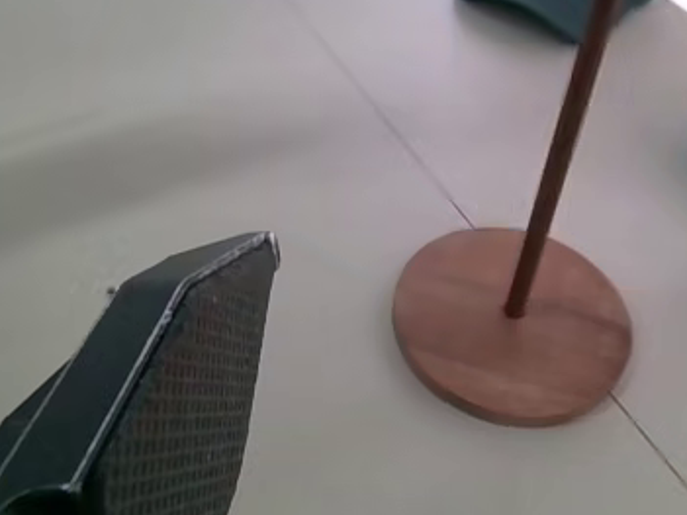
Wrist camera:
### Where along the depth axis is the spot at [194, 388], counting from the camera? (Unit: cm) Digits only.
7.7

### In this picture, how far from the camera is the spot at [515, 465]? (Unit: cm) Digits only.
39.6

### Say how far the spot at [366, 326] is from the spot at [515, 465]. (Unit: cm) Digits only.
11.5

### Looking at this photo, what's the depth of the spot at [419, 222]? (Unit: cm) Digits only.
51.5

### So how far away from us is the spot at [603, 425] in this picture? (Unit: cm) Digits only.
41.5

